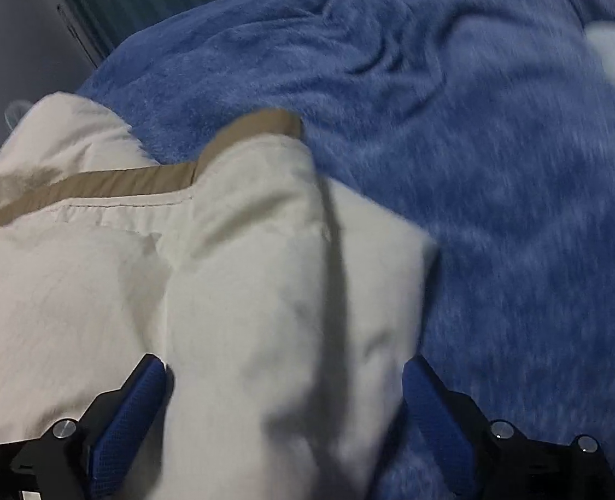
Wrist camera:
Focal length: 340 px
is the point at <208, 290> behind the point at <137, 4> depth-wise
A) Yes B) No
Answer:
B
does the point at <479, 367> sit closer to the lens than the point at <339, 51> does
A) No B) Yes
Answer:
B
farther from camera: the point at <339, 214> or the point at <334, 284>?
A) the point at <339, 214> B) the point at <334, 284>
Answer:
A
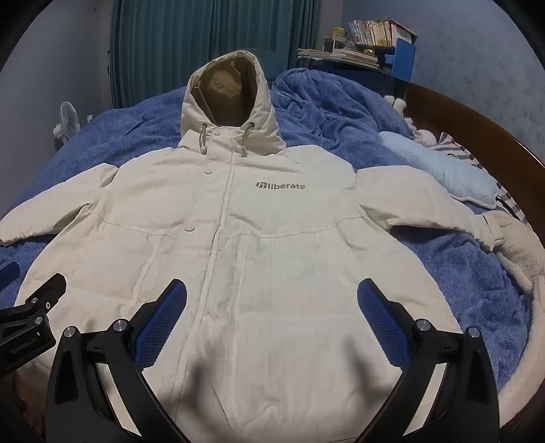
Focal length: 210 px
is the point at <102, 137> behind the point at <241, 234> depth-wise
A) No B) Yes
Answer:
B
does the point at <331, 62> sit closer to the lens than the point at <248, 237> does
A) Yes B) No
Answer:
B
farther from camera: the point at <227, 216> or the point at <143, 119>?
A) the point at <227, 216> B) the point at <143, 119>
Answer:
B
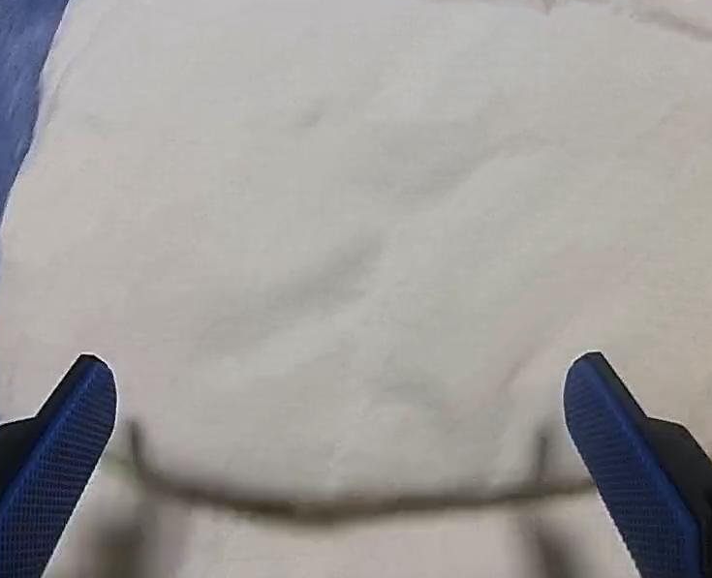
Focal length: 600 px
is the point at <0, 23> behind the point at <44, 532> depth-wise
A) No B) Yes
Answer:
B
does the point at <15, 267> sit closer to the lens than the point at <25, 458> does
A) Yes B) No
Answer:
B
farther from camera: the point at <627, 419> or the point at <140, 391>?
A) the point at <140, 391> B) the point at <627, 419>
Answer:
A
